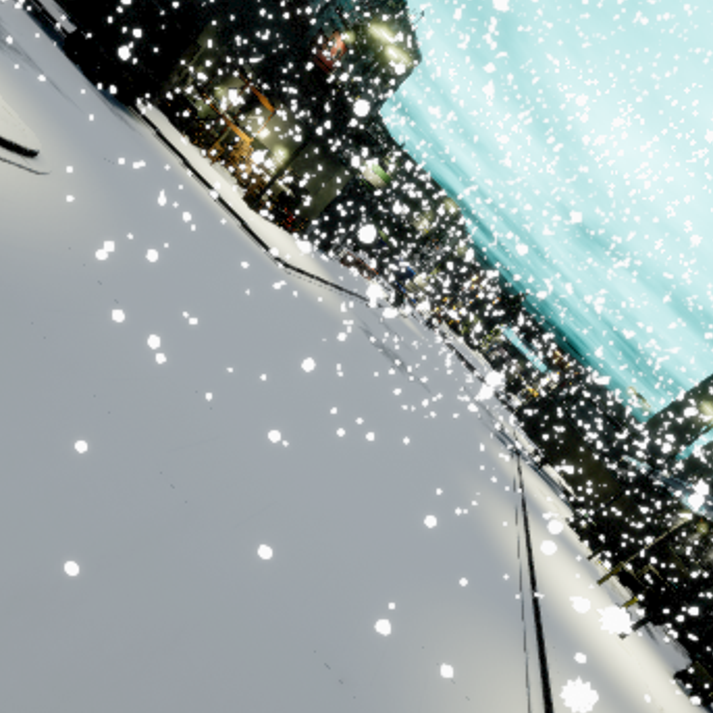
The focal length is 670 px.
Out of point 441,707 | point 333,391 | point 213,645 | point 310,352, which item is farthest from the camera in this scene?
point 310,352

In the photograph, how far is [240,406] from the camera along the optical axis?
12.7m

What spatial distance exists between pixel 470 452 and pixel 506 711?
21741 millimetres

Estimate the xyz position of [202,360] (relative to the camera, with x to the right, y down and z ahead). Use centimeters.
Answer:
(-308, 14, 1304)

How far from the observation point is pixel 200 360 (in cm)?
1294

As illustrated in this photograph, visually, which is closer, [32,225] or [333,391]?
[32,225]

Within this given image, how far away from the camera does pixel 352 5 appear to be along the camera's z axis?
4510 cm

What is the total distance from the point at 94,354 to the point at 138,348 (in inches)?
58.2

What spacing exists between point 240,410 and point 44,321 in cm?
431

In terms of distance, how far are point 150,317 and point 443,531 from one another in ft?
31.4

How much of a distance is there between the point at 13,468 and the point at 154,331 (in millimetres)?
6204

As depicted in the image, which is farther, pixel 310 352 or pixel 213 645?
pixel 310 352

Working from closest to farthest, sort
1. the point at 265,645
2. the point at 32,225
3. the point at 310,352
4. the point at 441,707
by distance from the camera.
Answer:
the point at 265,645
the point at 441,707
the point at 32,225
the point at 310,352

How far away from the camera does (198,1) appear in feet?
117

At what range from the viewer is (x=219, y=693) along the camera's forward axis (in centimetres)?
599

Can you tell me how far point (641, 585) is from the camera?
3872 centimetres

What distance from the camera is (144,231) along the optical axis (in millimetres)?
17020

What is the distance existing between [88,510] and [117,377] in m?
3.30

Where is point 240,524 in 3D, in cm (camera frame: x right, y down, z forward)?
(-165, 239, 900)

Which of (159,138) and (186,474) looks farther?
(159,138)

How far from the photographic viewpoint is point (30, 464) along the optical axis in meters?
6.47

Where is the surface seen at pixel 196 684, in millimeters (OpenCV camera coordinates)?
(-1526, 3147, 5836)

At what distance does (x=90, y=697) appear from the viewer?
15.7ft
